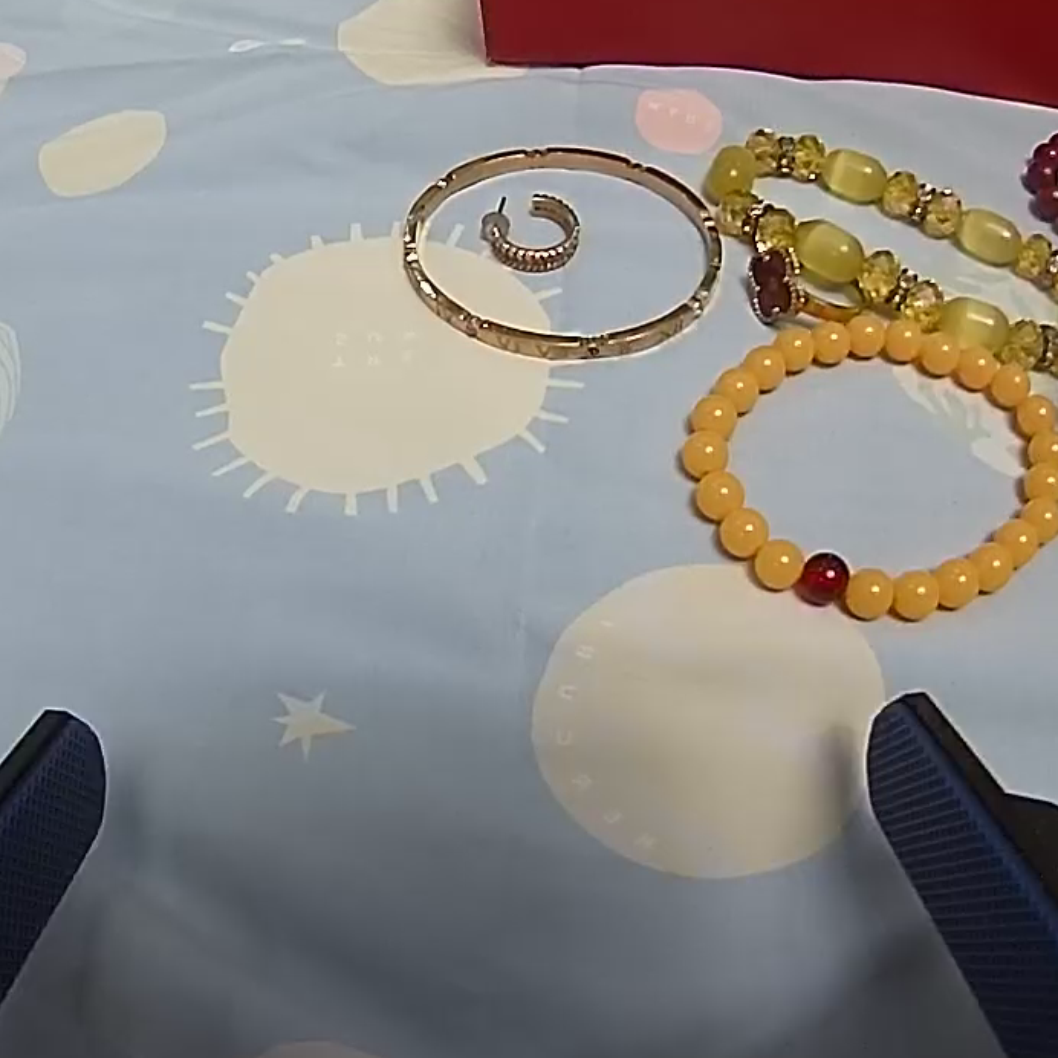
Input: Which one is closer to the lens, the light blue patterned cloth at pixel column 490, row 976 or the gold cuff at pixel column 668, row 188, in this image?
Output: The light blue patterned cloth.
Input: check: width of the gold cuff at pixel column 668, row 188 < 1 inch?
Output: No.
